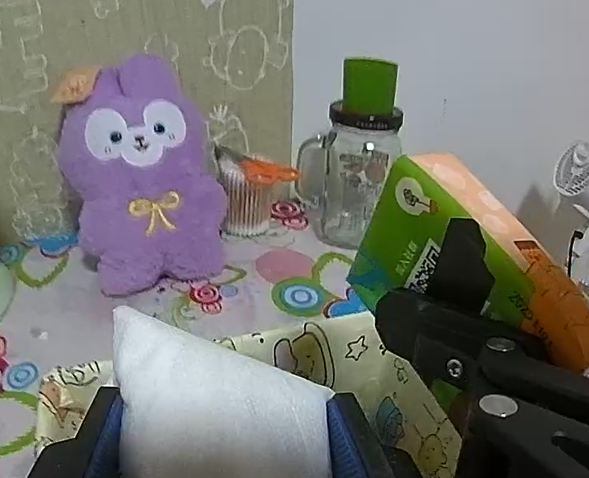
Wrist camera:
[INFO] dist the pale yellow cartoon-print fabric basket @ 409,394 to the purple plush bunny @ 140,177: 27 centimeters
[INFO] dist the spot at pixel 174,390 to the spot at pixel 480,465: 6 centimeters
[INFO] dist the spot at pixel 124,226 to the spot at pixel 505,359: 35 centimeters
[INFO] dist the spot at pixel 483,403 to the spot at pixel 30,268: 47 centimeters
